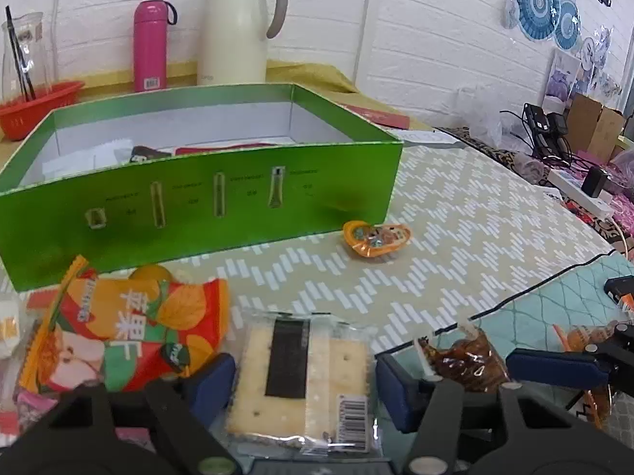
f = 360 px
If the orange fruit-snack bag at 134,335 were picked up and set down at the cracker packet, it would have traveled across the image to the right.
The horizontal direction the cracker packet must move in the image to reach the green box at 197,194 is left.
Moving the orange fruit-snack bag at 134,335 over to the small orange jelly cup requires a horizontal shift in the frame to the right.
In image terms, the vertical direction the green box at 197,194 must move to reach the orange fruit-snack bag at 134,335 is down.
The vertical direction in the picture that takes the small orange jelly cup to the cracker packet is down.
